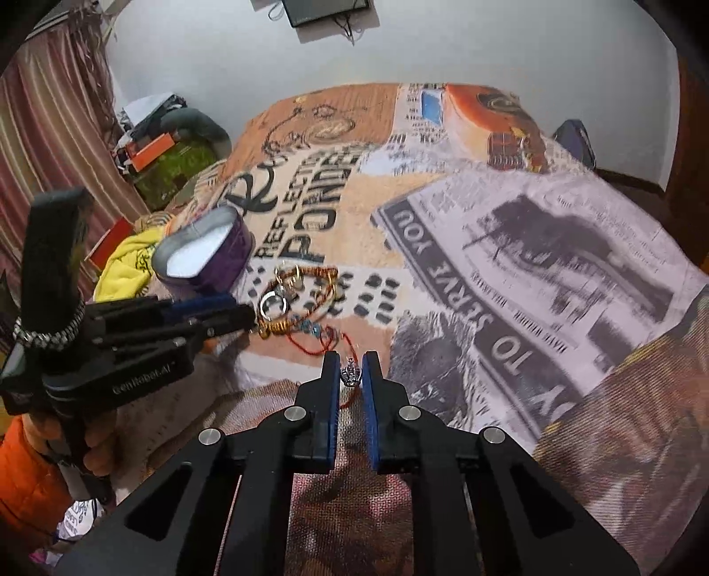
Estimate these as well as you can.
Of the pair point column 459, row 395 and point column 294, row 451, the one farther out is point column 459, row 395.
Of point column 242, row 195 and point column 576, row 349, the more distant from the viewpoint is point column 242, row 195.
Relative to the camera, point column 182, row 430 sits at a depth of 14 cm.
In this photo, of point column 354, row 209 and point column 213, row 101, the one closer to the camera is point column 354, row 209.
